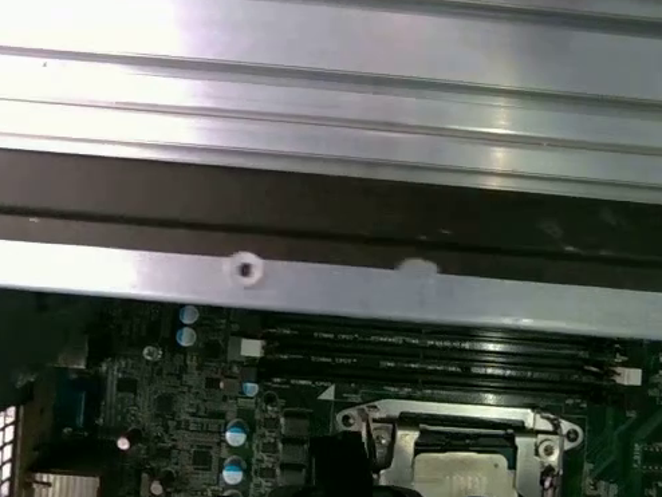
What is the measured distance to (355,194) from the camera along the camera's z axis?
7.0cm

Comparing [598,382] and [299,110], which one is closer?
[598,382]

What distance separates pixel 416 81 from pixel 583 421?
0.166 m

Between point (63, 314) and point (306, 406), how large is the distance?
0.354 feet

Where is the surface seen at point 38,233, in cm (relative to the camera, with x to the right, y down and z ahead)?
(-3.8, -0.2, 6.8)

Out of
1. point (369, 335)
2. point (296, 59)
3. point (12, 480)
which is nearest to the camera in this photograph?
point (12, 480)

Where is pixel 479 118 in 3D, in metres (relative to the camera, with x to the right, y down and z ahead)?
(0.070, -0.062, 0.256)

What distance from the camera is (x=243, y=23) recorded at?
24.4 cm

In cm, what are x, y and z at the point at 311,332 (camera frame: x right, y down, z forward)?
(-0.8, 3.4, 21.6)

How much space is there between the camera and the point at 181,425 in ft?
0.697

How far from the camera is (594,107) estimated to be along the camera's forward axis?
259 millimetres

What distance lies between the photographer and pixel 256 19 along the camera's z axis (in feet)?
0.802

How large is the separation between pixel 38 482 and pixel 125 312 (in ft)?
0.222

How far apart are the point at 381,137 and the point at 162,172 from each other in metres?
0.196

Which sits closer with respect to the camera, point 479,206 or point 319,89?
point 479,206

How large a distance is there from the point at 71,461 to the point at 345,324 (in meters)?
0.114

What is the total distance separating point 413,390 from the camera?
22.0cm

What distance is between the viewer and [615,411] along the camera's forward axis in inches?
8.93

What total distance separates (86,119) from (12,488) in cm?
15.7

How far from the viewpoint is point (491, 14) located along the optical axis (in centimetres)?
25.3

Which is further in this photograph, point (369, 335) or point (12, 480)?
point (369, 335)

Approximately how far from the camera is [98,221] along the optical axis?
68 millimetres

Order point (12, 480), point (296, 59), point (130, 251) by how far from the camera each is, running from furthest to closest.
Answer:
point (296, 59)
point (12, 480)
point (130, 251)
